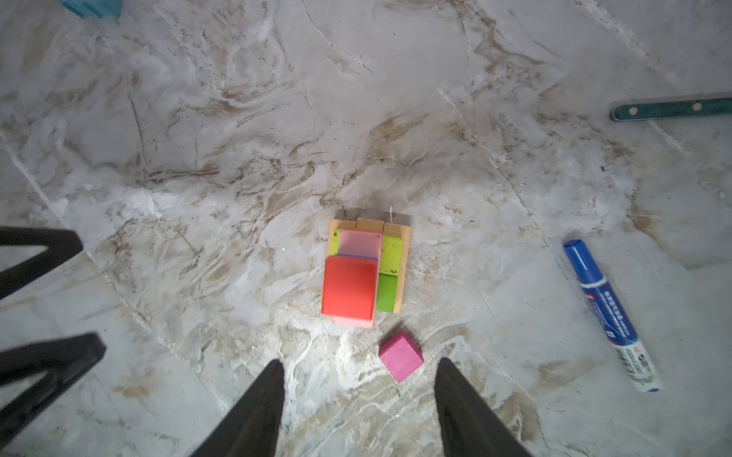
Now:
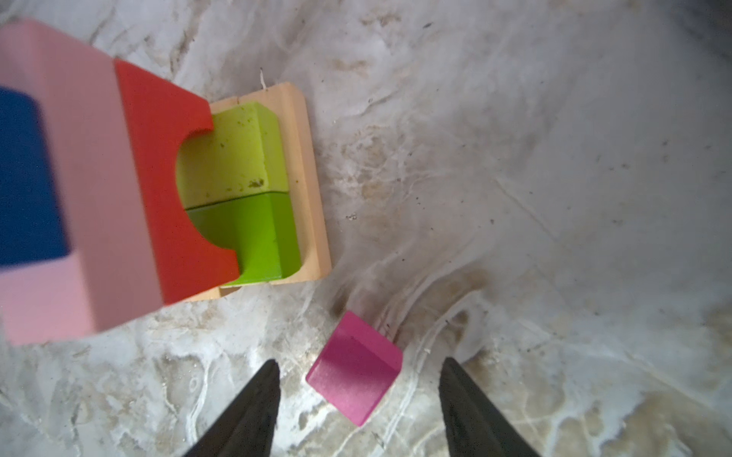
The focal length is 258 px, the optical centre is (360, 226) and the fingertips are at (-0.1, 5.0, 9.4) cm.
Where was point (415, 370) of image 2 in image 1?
[425, 363]
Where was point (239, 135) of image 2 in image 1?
[391, 249]
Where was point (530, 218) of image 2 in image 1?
[489, 312]
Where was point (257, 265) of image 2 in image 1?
[381, 304]
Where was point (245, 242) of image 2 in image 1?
[380, 293]
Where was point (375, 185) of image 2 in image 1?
[430, 277]
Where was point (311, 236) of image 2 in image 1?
[399, 293]
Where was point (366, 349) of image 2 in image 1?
[410, 349]
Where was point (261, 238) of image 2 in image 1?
[388, 294]
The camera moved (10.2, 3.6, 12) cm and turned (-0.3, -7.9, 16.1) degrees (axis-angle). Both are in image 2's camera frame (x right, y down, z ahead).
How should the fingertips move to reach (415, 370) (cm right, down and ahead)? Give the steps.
Same point in image 1: (425, 363)
Lens distortion: small
Corrected for the turn = (425, 363) rotated by (0.3, 7.9, -16.1) degrees = (502, 339)
Shift in x = 502 - 415 = 87 px
Pixels from centre = 502 - 360 = 142 px
Depth = (focal length × move right - pixels from centre × move ahead) / shift = (258 × 10.2 - 142 × 12) / 87 = (2631.6 - 1704) / 87 = 927.6 / 87 = 10.7 cm
Right of the camera ≈ 2.3 cm
Down from the camera ≈ 5.6 cm
From the fingertips = (right, down, depth) - fingertips = (2.3, 5.6, 10.7) - (-0.1, 5.0, 9.4) = (2.4, 0.6, 1.3) cm
Would closing now pinch that exact spot? maybe
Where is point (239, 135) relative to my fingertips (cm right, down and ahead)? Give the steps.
Same point in image 1: (391, 249)
Lens distortion: small
Corrected for the turn = (391, 249) rotated by (0.3, 7.9, -16.1) degrees = (433, 233)
Shift in x = 433 - 239 = 194 px
Pixels from centre = 433 - 360 = 73 px
Depth = (focal length × move right - pixels from centre × move ahead) / shift = (258 × 10.2 - 73 × 12) / 194 = (2631.6 - 876) / 194 = 1755.6 / 194 = 9.0 cm
Right of the camera ≈ -4.2 cm
Down from the camera ≈ -3.0 cm
From the fingertips = (right, down, depth) - fingertips = (-4.2, -3.0, 9.0) - (-0.1, 5.0, 9.4) = (-4.1, -8.0, -0.4) cm
Would closing now pinch that exact spot? no
